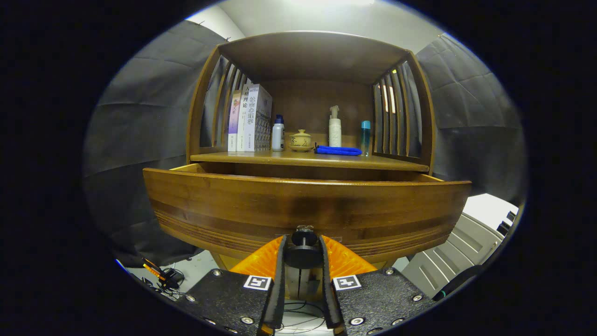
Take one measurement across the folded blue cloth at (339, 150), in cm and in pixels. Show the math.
True size ≈ 14.1 cm
Edge pixels: (315, 149), (362, 152)
Size in pixels = √((362 − 315)² + (152 − 149)²) = 47 px
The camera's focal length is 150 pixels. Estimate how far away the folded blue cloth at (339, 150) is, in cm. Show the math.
Distance from the camera = focal length × true size / size in pixels = 150 × 14.1 / 47 = 45.0 cm
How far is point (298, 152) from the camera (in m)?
0.473
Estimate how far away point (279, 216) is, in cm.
15.3
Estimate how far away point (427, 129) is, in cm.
23.7
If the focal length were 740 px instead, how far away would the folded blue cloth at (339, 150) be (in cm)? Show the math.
Distance from the camera = focal length × true size / size in pixels = 740 × 14.1 / 47 = 222.0 cm
